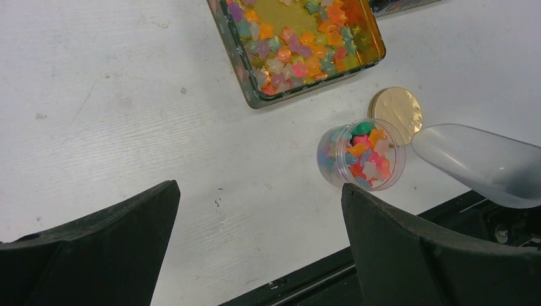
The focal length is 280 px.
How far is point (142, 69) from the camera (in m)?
0.29
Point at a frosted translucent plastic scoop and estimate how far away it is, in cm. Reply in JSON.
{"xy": [490, 162], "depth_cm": 23.7}
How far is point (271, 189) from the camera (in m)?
0.33
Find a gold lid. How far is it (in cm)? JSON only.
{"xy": [395, 108], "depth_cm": 37.6}
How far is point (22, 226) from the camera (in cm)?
25.3
